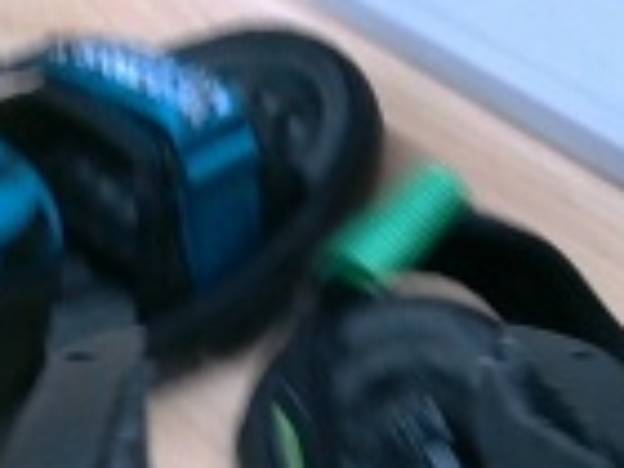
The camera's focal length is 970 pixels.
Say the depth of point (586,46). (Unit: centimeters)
27.2 cm from the camera.
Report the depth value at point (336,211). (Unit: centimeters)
22.9 cm or so.
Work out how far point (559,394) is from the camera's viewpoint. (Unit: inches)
It's roughly 3.4 in from the lens.
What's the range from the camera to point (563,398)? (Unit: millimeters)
Maybe 86 mm.
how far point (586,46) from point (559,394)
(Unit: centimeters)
My estimate is 20.2 cm.
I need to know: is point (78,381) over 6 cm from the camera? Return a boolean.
True
